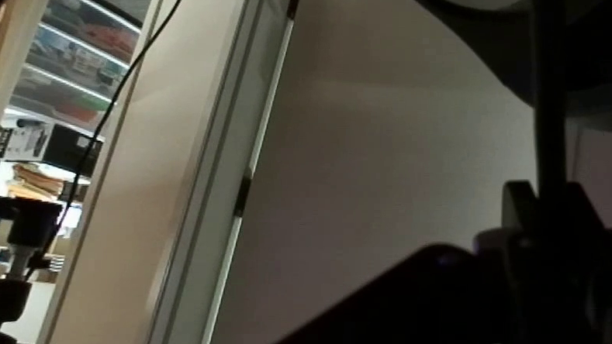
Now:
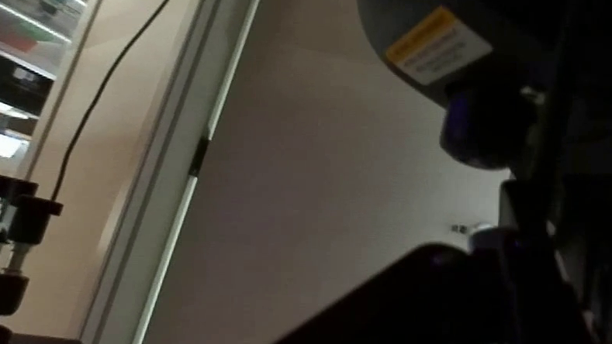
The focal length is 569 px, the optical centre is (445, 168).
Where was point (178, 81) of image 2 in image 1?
[216, 123]
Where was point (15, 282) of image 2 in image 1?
[18, 287]
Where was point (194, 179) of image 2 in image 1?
[239, 220]
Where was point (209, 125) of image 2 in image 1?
[250, 164]
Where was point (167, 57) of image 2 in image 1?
[204, 102]
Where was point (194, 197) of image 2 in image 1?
[239, 239]
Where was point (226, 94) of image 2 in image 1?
[265, 134]
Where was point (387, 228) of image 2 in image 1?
hidden
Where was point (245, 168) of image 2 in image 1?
[287, 204]
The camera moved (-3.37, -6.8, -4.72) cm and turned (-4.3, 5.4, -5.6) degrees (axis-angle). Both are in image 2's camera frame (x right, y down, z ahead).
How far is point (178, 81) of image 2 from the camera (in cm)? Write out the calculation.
Match in image 1: (216, 123)
Lens distortion: small
Corrected for the turn = (216, 123) rotated by (4.3, -5.4, 5.6) degrees = (156, 51)
Parallax in y = 51 − 81 = -30 px
Pixels from centre = 51 − 168 = -117 px
Depth = (focal length × move down − pixels from centre × move ahead) / parallax = (569 × (-6.8) − (-117) × (-4.72)) / (-30) = (-3869.2 − 552.24) / (-30) = -4421.44 / (-30) = 147.4 cm
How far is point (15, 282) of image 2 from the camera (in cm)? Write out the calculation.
Match in image 1: (18, 287)
Lens distortion: small
Corrected for the turn = (18, 287) rotated by (4.3, -5.4, 5.6) degrees = (-76, 203)
Parallax in x = -76 − 15 = -91 px
Pixels from centre = -76 − 445 = -521 px
Depth = (focal length × move right − pixels from centre × move ahead) / parallax = (569 × (-3.37) − (-521) × (-4.72)) / (-91) = (-1917.53 − 2459.12) / (-91) = -4376.65 / (-91) = 48.1 cm
